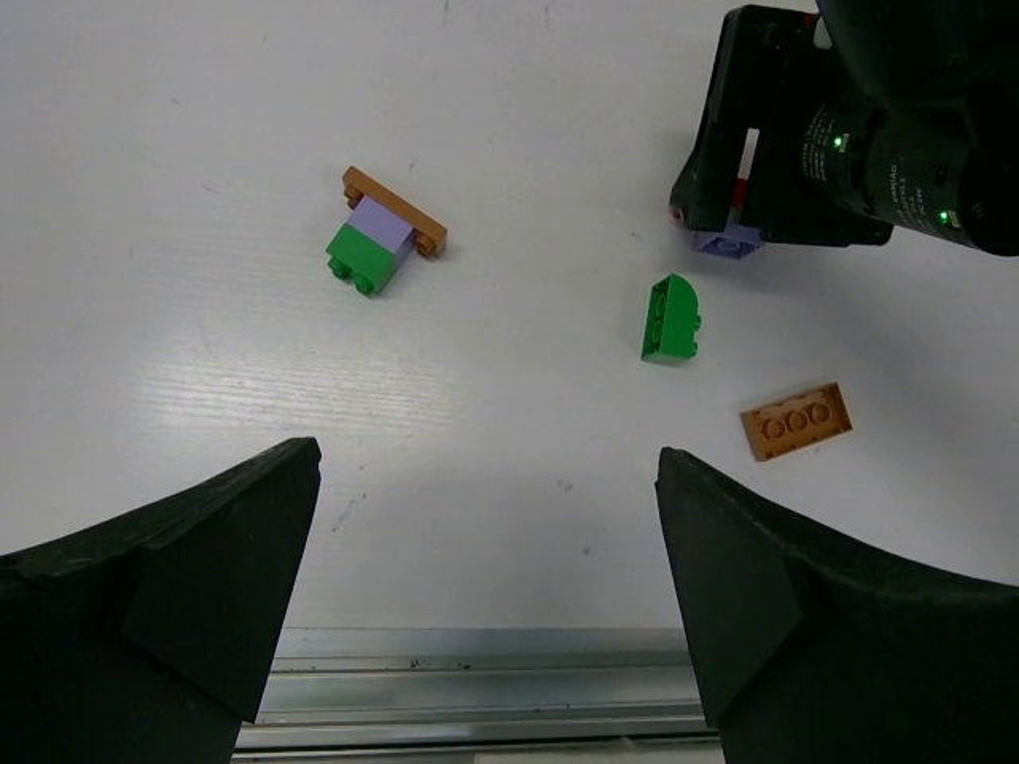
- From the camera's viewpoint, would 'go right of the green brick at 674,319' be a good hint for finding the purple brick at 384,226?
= no
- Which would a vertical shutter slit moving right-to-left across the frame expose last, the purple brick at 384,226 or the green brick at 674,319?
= the purple brick
